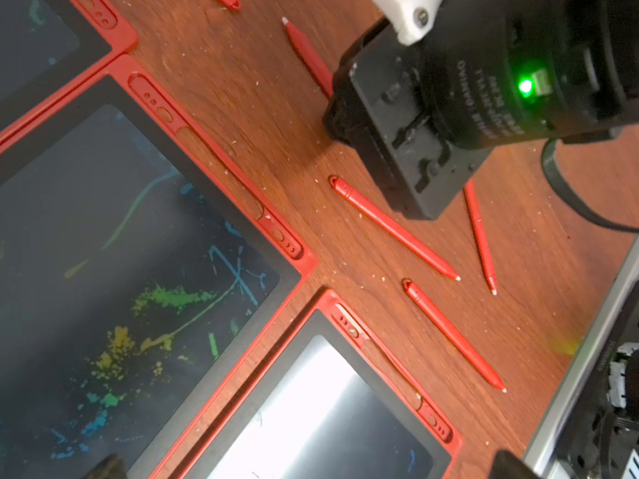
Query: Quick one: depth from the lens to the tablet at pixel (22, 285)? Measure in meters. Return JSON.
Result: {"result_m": 0.159}
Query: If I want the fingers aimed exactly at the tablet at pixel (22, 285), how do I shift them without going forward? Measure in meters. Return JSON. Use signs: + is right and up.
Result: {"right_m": -0.125, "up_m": 0.005}
